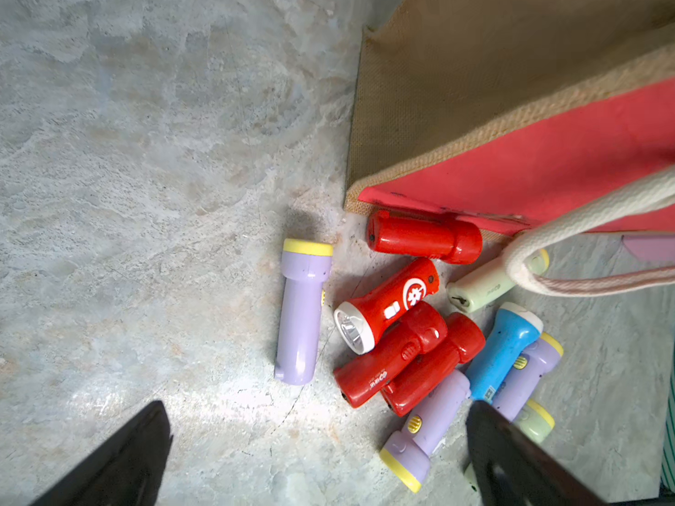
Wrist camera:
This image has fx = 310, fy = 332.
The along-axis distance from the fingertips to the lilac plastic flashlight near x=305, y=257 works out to 16.2 cm.
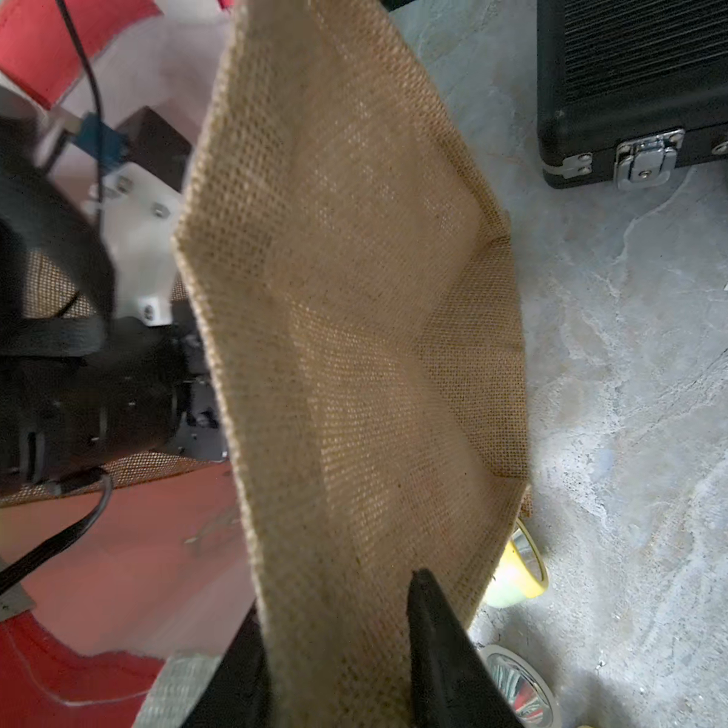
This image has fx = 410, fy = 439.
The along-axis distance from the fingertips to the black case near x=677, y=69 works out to 17.4 cm.
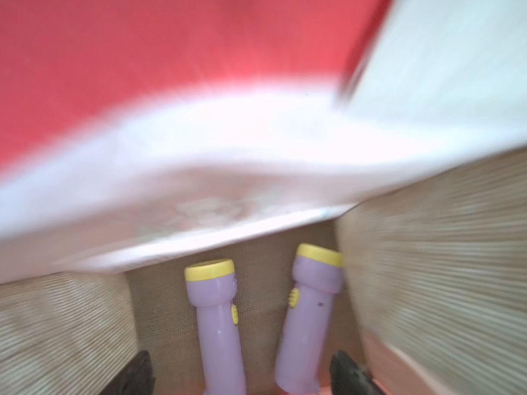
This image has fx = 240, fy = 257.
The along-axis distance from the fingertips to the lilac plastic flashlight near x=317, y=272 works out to 10.9 cm.
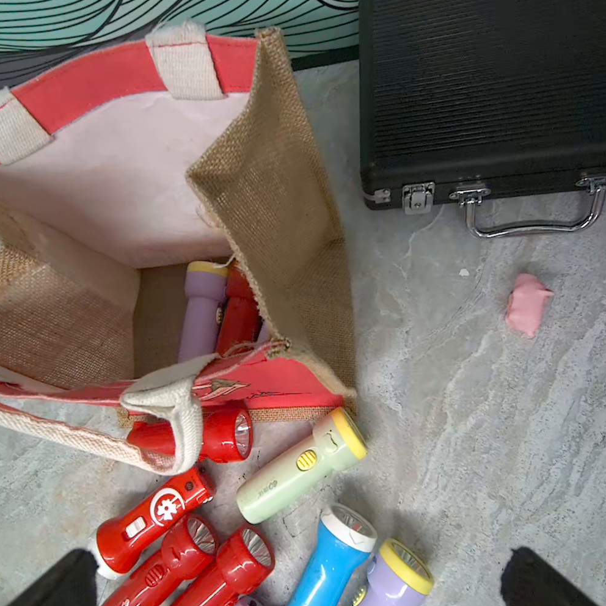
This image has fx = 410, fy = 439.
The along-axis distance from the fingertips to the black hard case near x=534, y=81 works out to 35.3 cm.
